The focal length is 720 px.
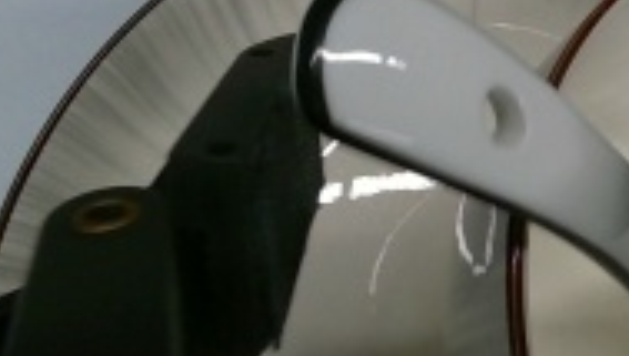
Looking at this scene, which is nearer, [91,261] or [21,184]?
[91,261]

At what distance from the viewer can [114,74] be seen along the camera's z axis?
127 millimetres

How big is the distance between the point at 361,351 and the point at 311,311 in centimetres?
1.2

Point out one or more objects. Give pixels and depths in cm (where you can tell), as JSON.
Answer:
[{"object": "plate", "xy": [138, 104], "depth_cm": 13.2}, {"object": "spoon", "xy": [494, 128]}]

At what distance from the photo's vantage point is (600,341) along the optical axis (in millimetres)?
149

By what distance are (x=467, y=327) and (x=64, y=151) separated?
7.0 centimetres

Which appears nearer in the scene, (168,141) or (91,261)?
(91,261)

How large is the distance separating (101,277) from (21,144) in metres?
0.094

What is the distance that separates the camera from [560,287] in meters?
0.151

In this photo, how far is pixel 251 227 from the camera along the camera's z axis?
0.246ft

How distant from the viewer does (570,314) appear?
0.150 metres

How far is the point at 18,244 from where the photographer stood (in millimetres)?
118

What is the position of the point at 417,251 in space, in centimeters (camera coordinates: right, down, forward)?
(2.1, 1.5, 14.8)

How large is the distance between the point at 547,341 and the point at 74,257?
108 millimetres

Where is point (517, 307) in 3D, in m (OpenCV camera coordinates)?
(0.021, 0.014, 0.075)

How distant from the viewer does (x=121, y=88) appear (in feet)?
0.420

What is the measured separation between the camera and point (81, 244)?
0.232 ft

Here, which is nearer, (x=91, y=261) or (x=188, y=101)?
(x=91, y=261)
